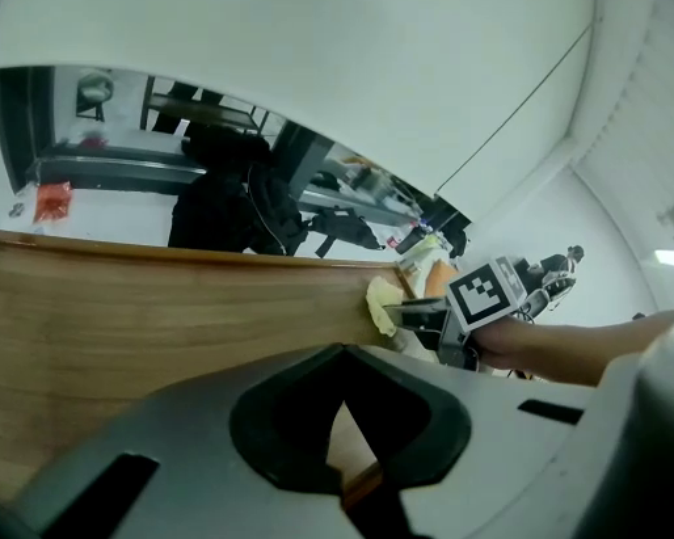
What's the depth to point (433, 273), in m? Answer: It's roughly 1.098 meters from the lens.
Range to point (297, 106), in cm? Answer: About 38.1 centimeters.
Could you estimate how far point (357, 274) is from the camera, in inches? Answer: I'd say 13.4 inches.
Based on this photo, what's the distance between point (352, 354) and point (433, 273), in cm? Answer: Somewhere around 114.4 centimeters.
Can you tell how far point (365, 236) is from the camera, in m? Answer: Approximately 0.967 meters.
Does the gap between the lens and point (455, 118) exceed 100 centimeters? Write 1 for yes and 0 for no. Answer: 0
